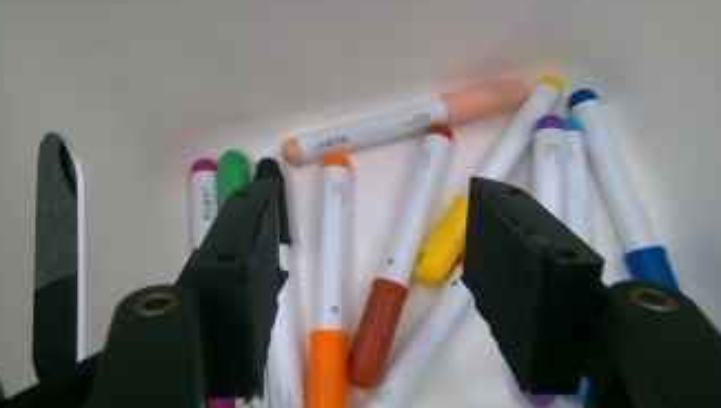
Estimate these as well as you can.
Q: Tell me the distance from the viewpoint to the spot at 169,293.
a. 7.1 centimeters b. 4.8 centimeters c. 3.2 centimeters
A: a. 7.1 centimeters
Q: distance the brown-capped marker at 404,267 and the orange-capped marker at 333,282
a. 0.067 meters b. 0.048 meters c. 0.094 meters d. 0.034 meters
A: d. 0.034 meters
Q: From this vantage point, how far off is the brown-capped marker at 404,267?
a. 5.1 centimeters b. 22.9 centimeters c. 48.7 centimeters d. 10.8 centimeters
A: b. 22.9 centimeters
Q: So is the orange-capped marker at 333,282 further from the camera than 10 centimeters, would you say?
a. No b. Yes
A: b. Yes
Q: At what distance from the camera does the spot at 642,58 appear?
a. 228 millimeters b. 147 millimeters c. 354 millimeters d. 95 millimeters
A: a. 228 millimeters
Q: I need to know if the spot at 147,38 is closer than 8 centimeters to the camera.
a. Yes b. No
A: b. No
